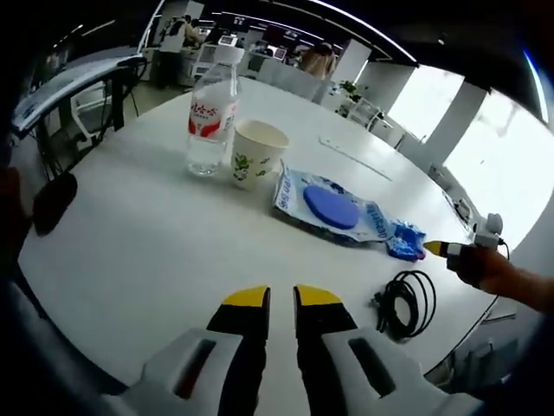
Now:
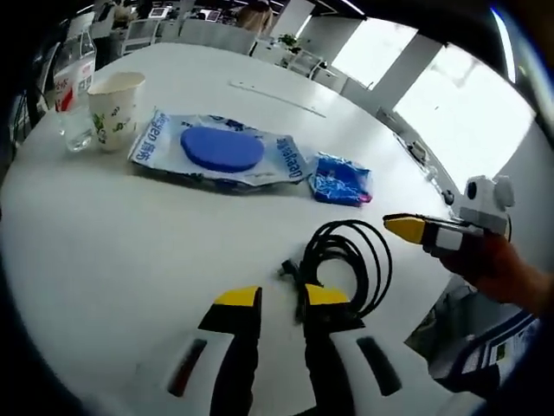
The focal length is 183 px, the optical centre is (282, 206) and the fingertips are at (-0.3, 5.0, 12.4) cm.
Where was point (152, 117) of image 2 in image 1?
[282, 170]
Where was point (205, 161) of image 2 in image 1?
[326, 217]
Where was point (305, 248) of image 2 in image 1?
[385, 290]
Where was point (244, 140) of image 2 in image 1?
[346, 203]
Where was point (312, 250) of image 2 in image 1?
[388, 291]
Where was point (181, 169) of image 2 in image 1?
[311, 221]
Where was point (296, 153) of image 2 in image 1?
[382, 219]
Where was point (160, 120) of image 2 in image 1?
[288, 173]
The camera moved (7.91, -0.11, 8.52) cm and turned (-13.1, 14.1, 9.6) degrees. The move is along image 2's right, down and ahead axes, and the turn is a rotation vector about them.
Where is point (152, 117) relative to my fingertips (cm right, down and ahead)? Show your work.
In image 1: (282, 170)
Lens distortion: too large to triangulate
Estimated depth ≈ 16.3 cm
Right of the camera ≈ -16.0 cm
Down from the camera ≈ -10.9 cm
From the fingertips = (right, down, depth) − fingertips = (-16.0, -10.9, 16.3) − (-0.3, 5.0, 12.4) = (-15.7, -15.9, 3.9) cm
Between the fingers? no
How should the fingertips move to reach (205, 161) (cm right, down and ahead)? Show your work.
In image 1: (326, 217)
Lens distortion: too large to triangulate
Estimated depth ≈ 18.1 cm
Right of the camera ≈ -8.3 cm
Down from the camera ≈ -4.8 cm
From the fingertips = (right, down, depth) − fingertips = (-8.3, -4.8, 18.1) − (-0.3, 5.0, 12.4) = (-8.0, -9.8, 5.7) cm
Between the fingers? no
